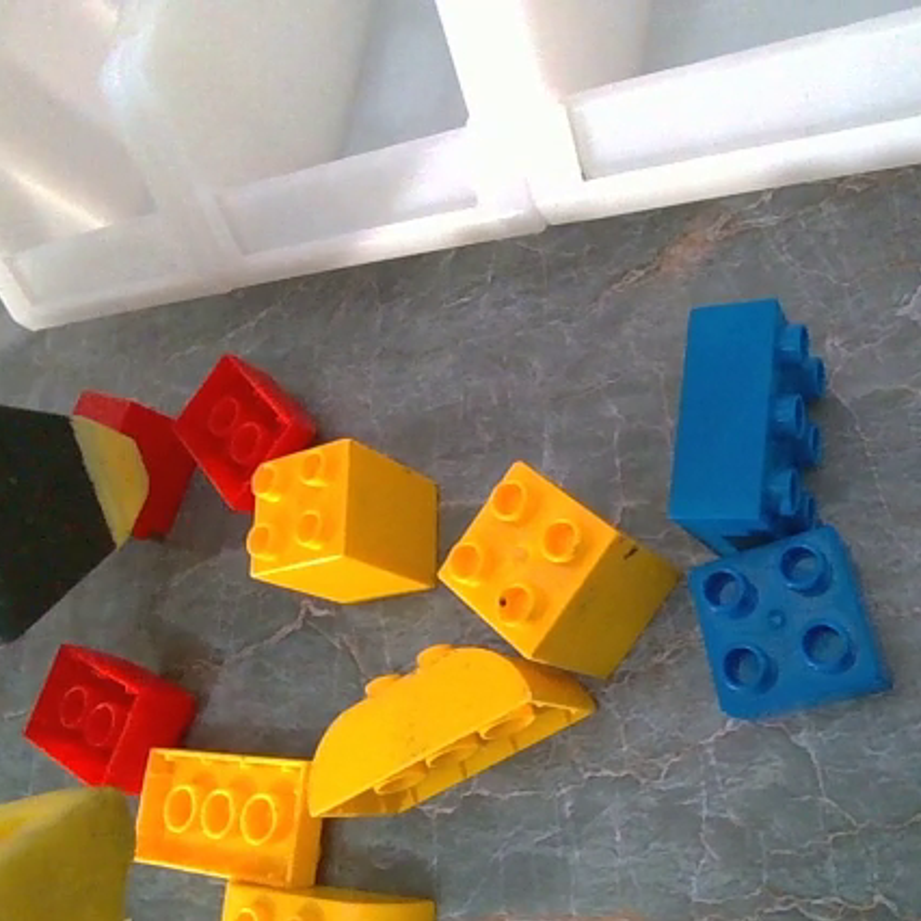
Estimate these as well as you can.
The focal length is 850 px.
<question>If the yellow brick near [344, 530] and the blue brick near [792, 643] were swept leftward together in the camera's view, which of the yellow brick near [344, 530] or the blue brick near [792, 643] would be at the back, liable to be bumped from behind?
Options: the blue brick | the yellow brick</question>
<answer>the blue brick</answer>
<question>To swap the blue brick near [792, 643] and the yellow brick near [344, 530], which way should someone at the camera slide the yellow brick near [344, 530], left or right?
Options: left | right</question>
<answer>right</answer>
